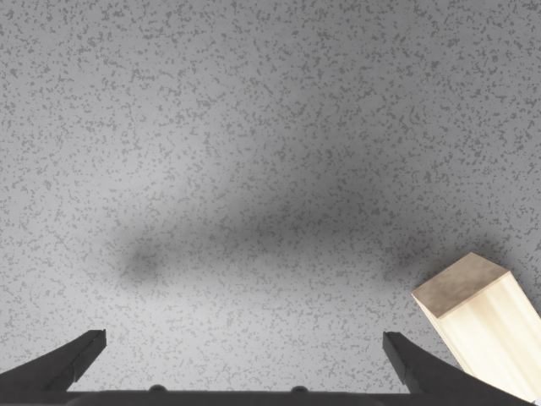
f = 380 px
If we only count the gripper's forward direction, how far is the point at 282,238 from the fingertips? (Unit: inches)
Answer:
About 1.3 inches, forward only.
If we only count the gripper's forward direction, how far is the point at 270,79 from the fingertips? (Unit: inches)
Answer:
About 1.3 inches, forward only.
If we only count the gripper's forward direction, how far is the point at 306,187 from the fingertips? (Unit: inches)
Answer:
About 1.3 inches, forward only.
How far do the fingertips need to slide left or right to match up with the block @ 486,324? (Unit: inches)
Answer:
3.7 inches right, roughly.
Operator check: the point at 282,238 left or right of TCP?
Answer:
Right, I think.
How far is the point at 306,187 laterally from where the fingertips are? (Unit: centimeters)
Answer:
Estimate: 2.6 centimeters right.
